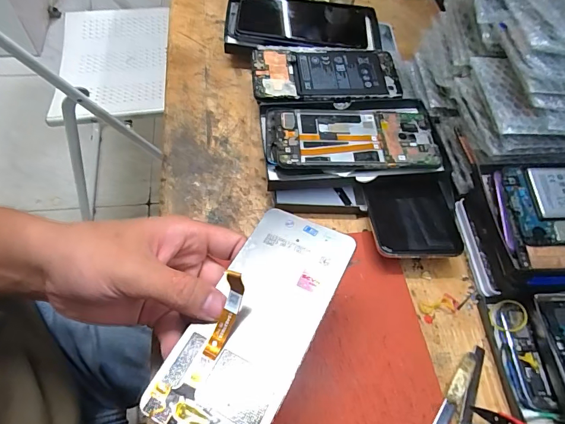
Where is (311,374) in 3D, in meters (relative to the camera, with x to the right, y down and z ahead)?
(0.022, 0.123, 0.293)

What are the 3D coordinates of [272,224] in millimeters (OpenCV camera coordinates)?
(-8, 9, 282)

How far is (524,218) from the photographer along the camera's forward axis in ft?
1.00

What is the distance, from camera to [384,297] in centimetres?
33.5

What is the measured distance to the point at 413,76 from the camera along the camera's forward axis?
0.45m

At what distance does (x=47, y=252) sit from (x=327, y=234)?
180mm

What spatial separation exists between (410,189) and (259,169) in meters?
0.15

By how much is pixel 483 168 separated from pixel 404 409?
0.21 m

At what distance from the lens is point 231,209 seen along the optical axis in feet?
1.21

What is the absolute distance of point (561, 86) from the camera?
0.28 meters

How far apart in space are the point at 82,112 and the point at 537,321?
80.6 cm

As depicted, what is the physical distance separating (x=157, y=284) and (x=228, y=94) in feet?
0.93

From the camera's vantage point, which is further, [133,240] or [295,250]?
[295,250]

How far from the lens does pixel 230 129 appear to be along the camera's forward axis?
16.54 inches

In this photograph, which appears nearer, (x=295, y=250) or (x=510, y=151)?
(x=295, y=250)

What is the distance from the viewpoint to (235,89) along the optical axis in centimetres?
45.3

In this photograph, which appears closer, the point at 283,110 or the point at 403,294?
the point at 403,294

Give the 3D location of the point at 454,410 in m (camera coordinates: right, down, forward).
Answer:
(0.127, 0.147, 0.286)

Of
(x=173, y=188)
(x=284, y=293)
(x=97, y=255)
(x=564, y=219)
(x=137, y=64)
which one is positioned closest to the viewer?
(x=97, y=255)

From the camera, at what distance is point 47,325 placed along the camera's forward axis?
0.40m

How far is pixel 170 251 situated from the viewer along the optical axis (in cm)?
25.7

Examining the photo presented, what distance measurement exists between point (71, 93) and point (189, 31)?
1.033ft

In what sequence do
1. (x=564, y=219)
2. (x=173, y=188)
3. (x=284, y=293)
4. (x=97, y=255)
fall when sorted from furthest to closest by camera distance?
(x=173, y=188)
(x=564, y=219)
(x=284, y=293)
(x=97, y=255)
